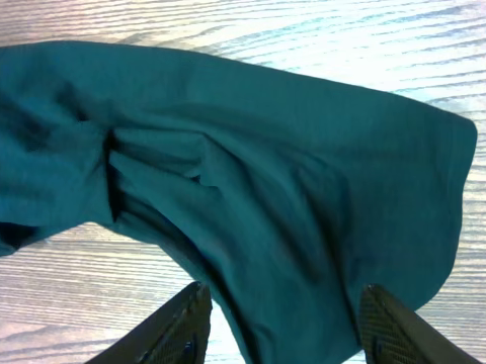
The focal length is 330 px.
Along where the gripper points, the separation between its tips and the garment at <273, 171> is 18 centimeters.
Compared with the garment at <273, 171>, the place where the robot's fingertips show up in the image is lower.
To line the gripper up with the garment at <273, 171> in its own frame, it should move 1 centimeter to the left and 3 centimeters down.
